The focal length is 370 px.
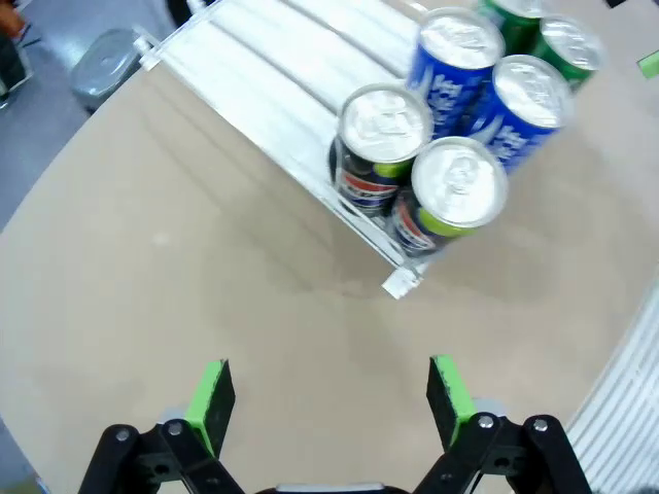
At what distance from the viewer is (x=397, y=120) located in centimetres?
19.7

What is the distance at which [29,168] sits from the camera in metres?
1.298

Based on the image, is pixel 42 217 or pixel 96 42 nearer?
pixel 42 217

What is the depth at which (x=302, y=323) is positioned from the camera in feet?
0.992

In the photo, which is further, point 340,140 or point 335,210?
point 335,210

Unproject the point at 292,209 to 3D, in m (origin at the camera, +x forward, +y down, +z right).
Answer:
(0.318, -0.035, -0.033)

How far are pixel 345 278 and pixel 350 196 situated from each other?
0.079 meters

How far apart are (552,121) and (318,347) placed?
240mm

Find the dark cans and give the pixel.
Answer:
(454, 196)

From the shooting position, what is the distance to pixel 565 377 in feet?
0.946

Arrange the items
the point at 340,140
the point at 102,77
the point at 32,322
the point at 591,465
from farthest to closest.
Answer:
the point at 102,77
the point at 32,322
the point at 591,465
the point at 340,140

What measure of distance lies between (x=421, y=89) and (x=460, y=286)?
16.9 cm

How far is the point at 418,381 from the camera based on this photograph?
0.960 feet

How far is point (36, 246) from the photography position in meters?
0.317

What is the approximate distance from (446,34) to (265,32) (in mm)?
238

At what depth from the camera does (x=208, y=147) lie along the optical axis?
33.0 centimetres

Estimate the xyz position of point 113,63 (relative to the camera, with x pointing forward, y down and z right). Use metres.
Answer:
(0.895, -0.571, -0.666)

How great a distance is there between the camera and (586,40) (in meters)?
0.187
